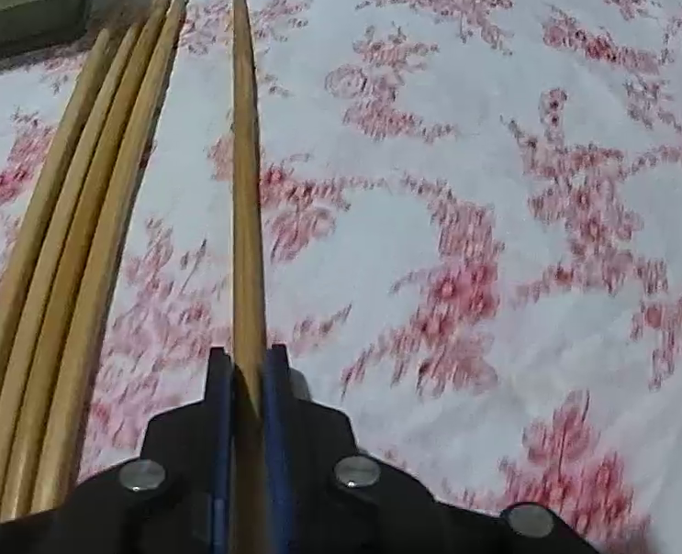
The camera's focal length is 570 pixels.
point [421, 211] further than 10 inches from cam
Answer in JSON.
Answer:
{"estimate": false}
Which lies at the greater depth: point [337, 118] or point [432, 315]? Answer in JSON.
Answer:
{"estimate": "point [337, 118]"}
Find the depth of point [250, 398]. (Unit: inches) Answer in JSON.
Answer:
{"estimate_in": 5.1}
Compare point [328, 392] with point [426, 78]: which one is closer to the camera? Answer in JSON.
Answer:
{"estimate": "point [328, 392]"}
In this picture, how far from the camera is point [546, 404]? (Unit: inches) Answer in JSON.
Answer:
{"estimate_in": 5.2}
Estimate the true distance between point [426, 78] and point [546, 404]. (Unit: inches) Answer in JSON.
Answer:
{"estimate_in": 5.1}
